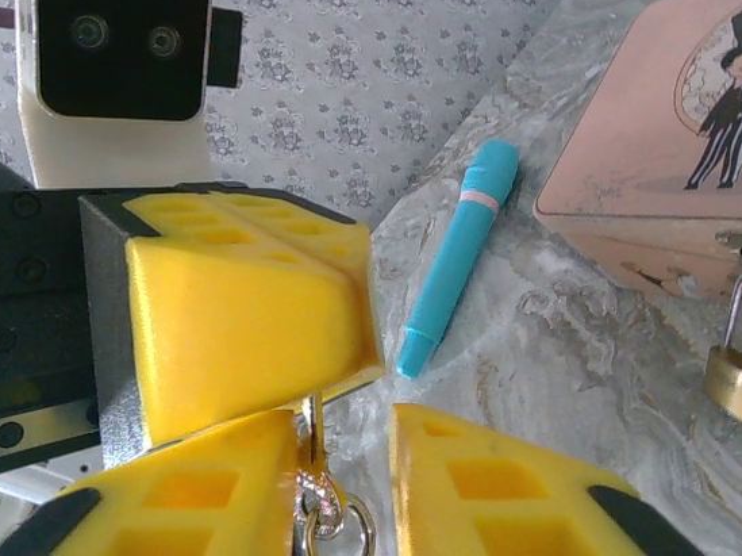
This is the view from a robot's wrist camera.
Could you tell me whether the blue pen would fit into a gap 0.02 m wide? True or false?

false

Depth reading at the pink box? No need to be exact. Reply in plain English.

The range from the camera to the pink box is 0.27 m.

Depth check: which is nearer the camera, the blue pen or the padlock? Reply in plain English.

Measured from the camera, the closer of the blue pen and the padlock is the padlock.

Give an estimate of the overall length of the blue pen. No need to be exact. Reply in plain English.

The length of the blue pen is about 0.24 m.

